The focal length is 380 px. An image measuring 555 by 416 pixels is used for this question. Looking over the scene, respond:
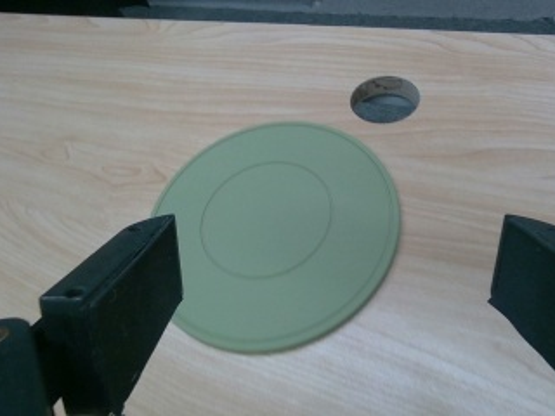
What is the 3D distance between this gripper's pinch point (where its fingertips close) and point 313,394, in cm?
10.7

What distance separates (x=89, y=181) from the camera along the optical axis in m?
0.297

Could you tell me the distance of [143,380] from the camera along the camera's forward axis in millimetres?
203

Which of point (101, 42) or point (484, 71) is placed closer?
point (484, 71)

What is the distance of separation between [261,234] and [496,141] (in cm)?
16.0

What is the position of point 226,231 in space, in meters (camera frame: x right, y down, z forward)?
(-0.032, 0.015, 0.240)

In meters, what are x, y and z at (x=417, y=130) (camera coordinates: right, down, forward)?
(0.094, -0.052, 0.248)

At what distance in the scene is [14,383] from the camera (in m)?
0.055

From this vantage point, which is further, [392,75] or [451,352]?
[392,75]

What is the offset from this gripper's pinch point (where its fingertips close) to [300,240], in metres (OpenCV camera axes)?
(-0.003, 0.013, 0.113)

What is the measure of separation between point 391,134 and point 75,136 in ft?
0.854

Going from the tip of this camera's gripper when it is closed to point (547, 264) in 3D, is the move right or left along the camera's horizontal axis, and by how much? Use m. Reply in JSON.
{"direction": "right", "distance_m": 0.040}

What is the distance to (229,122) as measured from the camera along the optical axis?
0.295 meters

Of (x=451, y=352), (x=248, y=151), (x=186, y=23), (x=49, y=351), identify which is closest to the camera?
(x=49, y=351)

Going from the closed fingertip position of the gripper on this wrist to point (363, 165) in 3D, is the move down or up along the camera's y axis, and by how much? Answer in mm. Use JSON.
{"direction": "up", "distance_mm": 34}

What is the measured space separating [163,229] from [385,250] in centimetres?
14.7

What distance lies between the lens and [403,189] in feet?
0.742

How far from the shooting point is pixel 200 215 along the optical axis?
0.252 metres

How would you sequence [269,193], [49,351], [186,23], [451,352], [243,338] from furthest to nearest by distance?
[186,23] → [269,193] → [243,338] → [451,352] → [49,351]

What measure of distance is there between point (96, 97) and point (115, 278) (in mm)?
335

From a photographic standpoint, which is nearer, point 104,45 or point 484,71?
point 484,71

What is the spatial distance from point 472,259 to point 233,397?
14.2 centimetres

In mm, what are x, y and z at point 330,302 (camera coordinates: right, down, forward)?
(28, 50, 200)

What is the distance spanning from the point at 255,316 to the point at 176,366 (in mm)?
49

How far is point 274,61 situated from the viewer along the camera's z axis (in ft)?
1.059

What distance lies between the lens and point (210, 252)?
236 mm

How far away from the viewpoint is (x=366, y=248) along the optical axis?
0.210 metres
